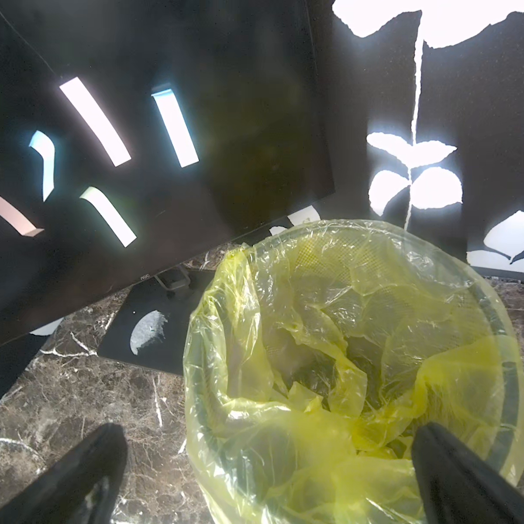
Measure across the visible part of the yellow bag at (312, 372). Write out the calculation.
True size ≈ 23.6 cm
Endpoints: (185, 376), (522, 368)
Apparent size = sqrt((522 - 185)^2 + (376 - 368)^2) = 337 px
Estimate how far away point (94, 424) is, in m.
0.52
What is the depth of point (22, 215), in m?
0.34
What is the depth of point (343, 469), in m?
0.20
